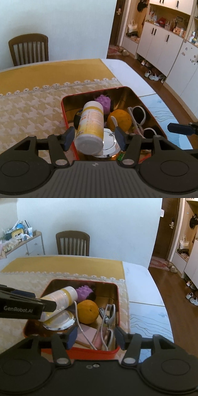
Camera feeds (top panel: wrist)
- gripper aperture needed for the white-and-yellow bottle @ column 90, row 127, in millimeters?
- Something like 41 millimeters.
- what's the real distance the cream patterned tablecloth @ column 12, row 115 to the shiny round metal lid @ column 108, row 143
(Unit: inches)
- I'd say 10.2 inches.
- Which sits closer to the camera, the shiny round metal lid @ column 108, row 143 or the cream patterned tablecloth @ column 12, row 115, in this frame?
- Going with the shiny round metal lid.
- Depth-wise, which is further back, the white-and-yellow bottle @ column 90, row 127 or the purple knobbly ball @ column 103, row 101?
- Probably the purple knobbly ball.
